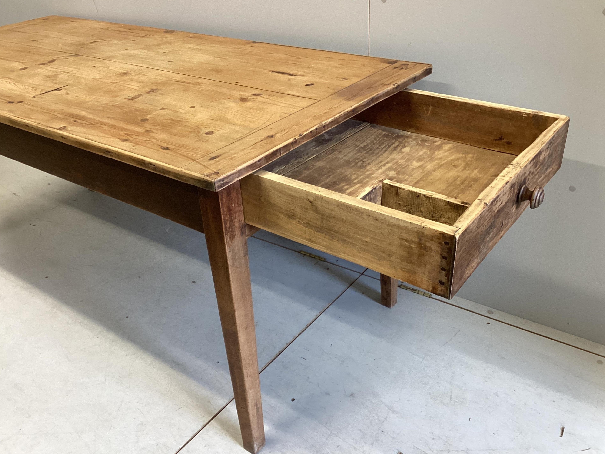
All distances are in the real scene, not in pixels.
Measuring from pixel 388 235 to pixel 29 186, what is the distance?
2.36m

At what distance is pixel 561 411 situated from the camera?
136cm

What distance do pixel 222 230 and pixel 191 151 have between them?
153mm

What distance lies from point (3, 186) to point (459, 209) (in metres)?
2.44

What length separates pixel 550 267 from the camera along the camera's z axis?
1.55 meters

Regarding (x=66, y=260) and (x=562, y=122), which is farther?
(x=66, y=260)

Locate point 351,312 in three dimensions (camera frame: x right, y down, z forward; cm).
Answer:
(16, 28, 175)

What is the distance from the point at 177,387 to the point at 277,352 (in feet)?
1.00

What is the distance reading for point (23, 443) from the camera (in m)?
1.37

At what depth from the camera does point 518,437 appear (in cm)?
130

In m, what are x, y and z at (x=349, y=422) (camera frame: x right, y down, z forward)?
(0.12, 0.50, 1.37)

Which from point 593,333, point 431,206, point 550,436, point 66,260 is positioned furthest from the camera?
point 66,260

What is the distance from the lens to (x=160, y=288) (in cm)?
191

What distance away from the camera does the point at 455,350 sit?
1.57 m

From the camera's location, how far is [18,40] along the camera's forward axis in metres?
1.83

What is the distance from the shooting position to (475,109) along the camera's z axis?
124 centimetres

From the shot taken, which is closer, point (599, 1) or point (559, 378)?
point (599, 1)

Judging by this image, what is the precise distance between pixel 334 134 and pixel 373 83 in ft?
0.62

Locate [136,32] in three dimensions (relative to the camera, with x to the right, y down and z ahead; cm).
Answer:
(-58, -68, 187)

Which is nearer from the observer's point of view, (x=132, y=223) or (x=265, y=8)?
(x=265, y=8)

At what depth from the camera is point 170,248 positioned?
84.2 inches

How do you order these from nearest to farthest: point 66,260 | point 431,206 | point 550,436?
point 431,206 → point 550,436 → point 66,260

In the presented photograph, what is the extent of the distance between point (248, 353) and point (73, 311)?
0.92 meters
